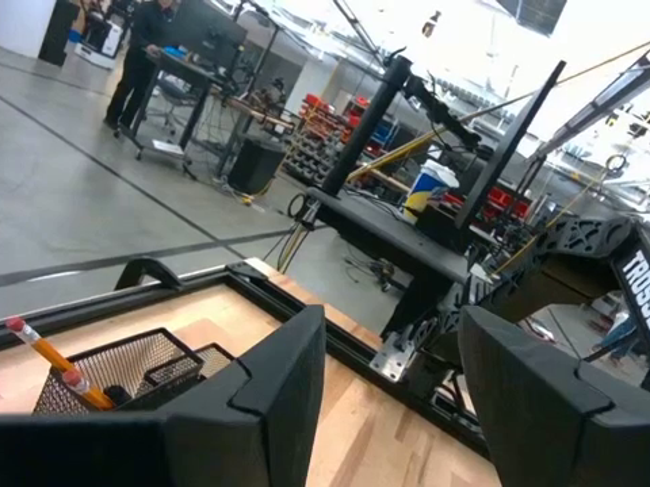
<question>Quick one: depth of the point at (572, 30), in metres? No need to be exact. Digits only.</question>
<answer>3.45</answer>
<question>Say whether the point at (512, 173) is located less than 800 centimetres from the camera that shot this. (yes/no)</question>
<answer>Yes.</answer>
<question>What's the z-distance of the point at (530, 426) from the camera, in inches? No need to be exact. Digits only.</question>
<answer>3</answer>
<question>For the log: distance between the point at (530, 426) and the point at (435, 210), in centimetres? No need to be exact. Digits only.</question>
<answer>126</answer>
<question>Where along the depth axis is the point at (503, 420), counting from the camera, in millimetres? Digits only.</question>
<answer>79</answer>
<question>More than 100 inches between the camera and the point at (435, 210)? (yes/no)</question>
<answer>No.</answer>
